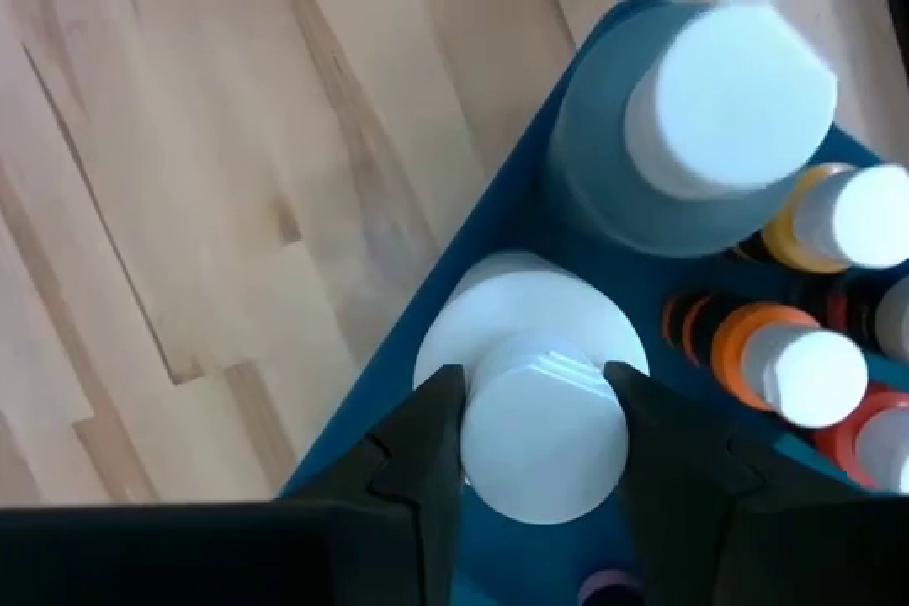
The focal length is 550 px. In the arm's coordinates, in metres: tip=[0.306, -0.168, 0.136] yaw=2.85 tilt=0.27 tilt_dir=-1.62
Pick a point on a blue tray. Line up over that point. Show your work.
Blue tray: at (524, 563)
Spot straight below the gripper: (547, 395)
Error right in the picture: about -0.005 m
Error up in the picture: about -0.125 m
Picture right, in the arm's axes = (cos(yaw), sin(yaw)) = (cos(2.85), sin(2.85)) = (-0.958, 0.287)
Picture up, in the arm's axes = (-sin(yaw), cos(yaw)) = (-0.287, -0.958)
Move = error right * picture right + error up * picture up = -0.005 * (-0.958, 0.287) + (-0.125) * (-0.287, -0.958) = (0.041, 0.118) m
Target = tip + move = (0.306, -0.168) + (0.041, 0.118) = (0.347, -0.050) m
Length of the move = sqrt(0.041^2 + 0.118^2) = 0.125 m
Lined up already (within 0.02 m)? 0.125 >= 0.02, so no
